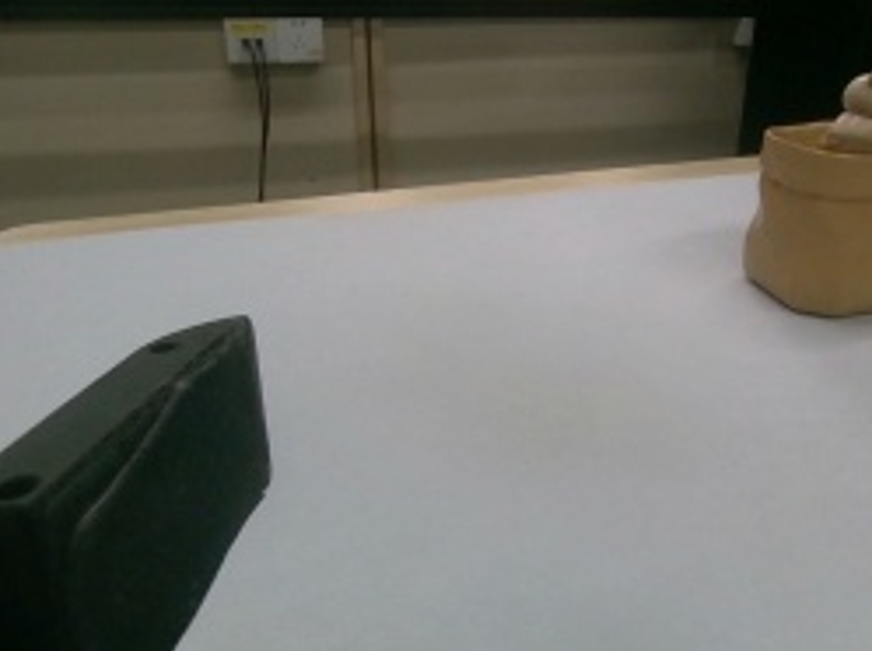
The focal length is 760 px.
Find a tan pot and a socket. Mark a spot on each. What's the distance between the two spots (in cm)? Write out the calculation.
Tan pot: pixel (842, 225), depth ≈ 33.3 cm
Socket: pixel (288, 36), depth ≈ 137.8 cm
Gap across the image ≈ 74.0 cm
Depth gap = 137.8 − 33.3 = 104.5 cm
Total distance = √(gap across the image² + depth gap²) = √(74.0² + 104.5²) = 128.0 cm
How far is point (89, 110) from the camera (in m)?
1.31
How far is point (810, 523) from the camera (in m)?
0.23
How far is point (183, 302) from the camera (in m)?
0.34
